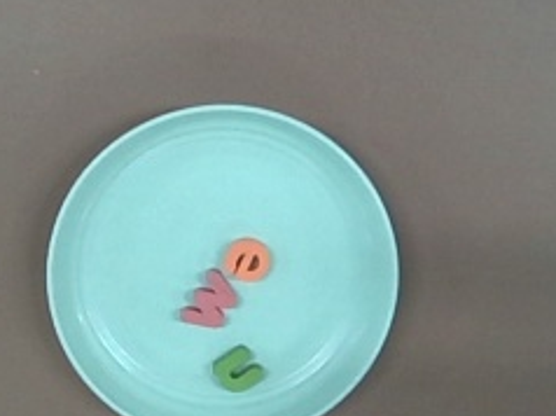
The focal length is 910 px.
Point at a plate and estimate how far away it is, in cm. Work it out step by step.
Location: (202, 181)
Edge pixels: (100, 397), (344, 152)
Apparent size = √((344 − 100)² + (397 − 152)²) = 346 px
Actual size ≈ 20.2 cm
Depth = focal length × actual size ÷ apparent size = 910 × 20.2 ÷ 346 = 53.1 cm
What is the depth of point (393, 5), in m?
0.51
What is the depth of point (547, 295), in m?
0.54
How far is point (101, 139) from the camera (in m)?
0.52
